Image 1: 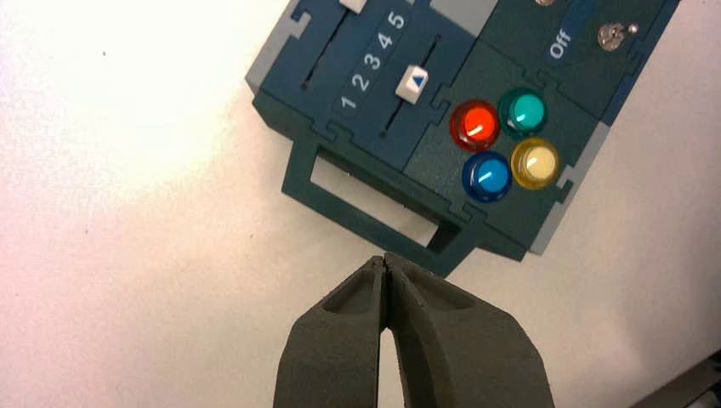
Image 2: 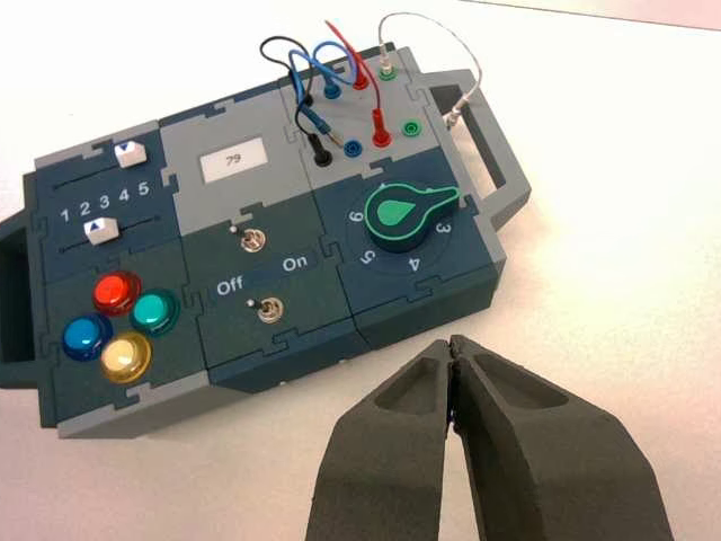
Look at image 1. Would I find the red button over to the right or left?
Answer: right
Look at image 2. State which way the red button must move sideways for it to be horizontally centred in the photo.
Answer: right
